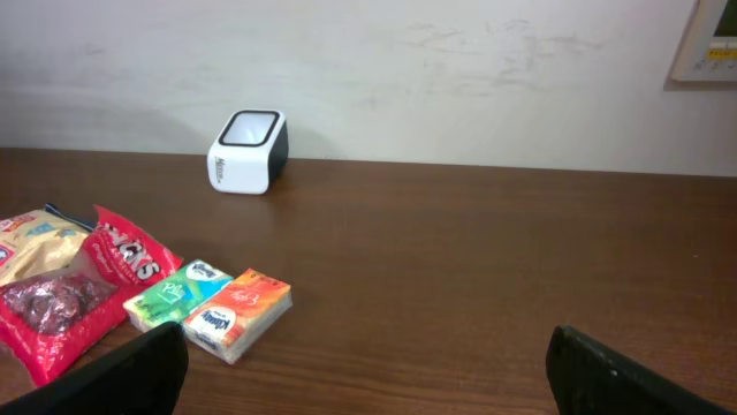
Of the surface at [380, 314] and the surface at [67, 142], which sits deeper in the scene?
The surface at [67, 142]

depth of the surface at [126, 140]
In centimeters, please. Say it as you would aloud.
Sixty-eight centimetres

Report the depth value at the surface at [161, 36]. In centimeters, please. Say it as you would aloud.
Fifty-eight centimetres

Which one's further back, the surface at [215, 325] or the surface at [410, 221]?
The surface at [410, 221]

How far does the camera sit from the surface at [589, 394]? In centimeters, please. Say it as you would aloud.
Eight centimetres

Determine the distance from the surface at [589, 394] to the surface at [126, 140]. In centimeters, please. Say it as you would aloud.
Seventy-nine centimetres

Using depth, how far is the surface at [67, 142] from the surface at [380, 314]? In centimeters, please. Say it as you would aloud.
Seventy-two centimetres

